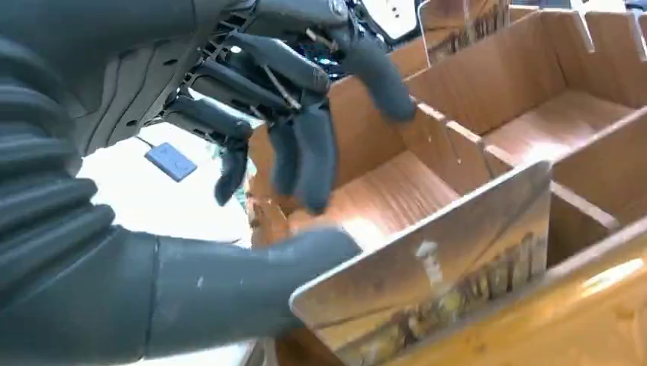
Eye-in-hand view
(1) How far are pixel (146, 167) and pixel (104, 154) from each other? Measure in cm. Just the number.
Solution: 6.2
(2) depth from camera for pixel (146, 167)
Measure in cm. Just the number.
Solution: 55.9
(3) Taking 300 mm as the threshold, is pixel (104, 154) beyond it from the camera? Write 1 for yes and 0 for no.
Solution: 1
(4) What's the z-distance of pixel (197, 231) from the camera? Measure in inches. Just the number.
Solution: 23.7
